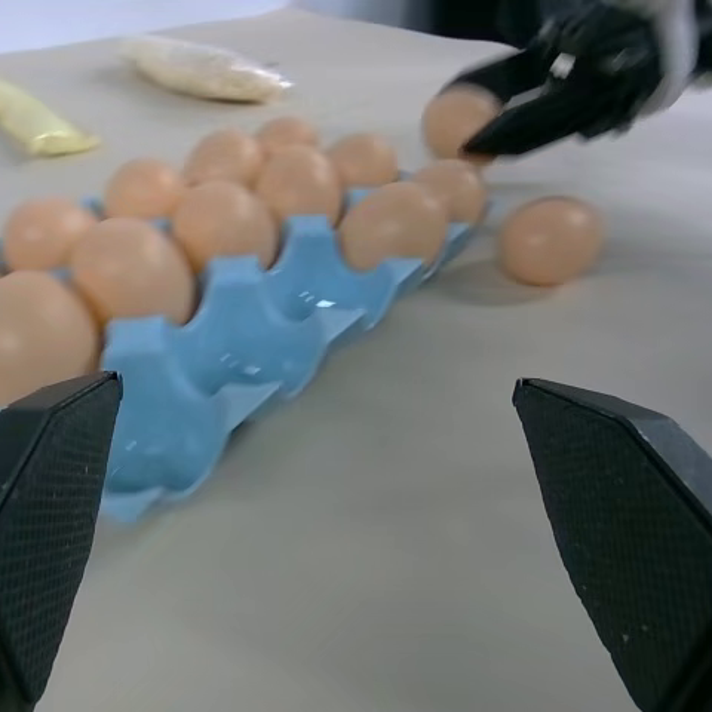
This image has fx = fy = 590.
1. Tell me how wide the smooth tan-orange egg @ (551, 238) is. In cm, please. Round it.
4 centimetres
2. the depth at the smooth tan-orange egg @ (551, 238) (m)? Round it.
0.25 metres
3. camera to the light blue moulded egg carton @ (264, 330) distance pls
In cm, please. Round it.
20 centimetres
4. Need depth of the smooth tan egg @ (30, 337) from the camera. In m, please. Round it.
0.17 metres
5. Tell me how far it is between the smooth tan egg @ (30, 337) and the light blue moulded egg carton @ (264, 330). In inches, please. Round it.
3 inches
